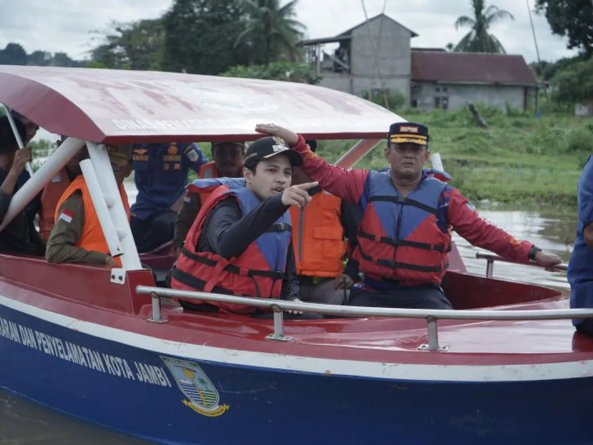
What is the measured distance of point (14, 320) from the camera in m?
5.17

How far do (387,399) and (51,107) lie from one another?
2.25m

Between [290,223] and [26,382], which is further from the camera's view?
[26,382]

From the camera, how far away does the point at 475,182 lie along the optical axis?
1663 cm

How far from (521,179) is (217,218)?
13807mm

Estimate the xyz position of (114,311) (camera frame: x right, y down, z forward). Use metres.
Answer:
(-0.88, 0.43, 4.50)

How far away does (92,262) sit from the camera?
4.85 metres

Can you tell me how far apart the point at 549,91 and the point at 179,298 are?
109 ft

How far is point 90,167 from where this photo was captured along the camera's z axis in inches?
175

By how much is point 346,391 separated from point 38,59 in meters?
9.79

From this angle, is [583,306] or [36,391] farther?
[36,391]

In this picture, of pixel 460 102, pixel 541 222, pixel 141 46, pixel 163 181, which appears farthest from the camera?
pixel 141 46

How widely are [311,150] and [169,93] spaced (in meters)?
0.87

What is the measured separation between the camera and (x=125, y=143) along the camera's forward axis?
459cm

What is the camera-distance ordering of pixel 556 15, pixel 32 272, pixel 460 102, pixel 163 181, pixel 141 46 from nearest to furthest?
pixel 32 272 < pixel 163 181 < pixel 556 15 < pixel 460 102 < pixel 141 46

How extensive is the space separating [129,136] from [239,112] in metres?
0.89

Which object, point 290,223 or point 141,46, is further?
point 141,46

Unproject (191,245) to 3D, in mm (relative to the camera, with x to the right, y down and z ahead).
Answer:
(-495, 109, 4376)

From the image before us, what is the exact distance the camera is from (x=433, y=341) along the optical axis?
3.73 metres

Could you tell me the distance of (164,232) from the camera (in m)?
6.72

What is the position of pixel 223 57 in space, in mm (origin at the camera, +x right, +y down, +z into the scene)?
(-3799, -8562, 48106)

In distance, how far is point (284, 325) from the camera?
4.25m

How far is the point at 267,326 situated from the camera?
422 centimetres
